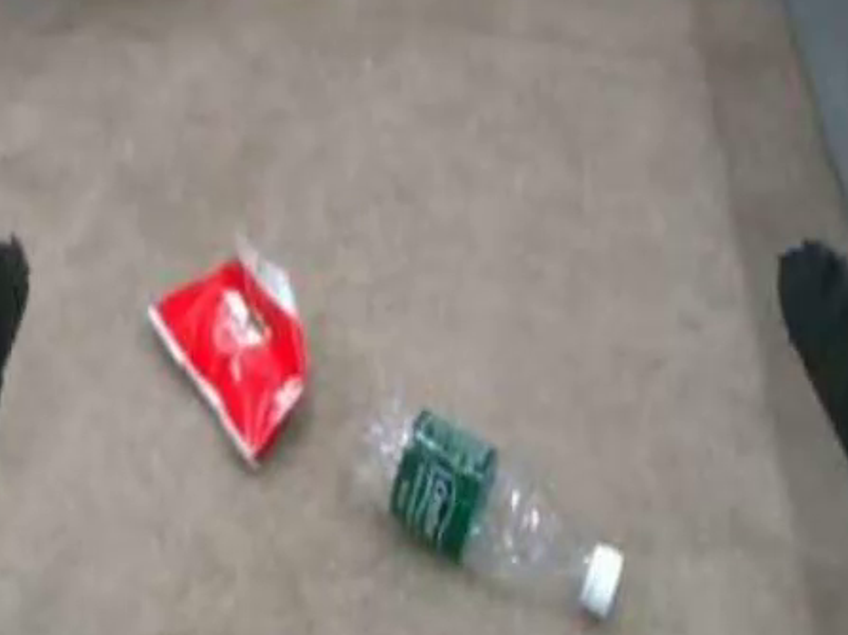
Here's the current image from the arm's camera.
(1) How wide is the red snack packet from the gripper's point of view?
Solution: ~8.7 cm
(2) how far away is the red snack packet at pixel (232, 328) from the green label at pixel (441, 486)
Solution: ~20.4 cm
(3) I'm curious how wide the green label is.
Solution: ~5.7 cm
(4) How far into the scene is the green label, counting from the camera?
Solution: ~59.2 cm
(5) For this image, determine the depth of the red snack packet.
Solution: ~71.4 cm
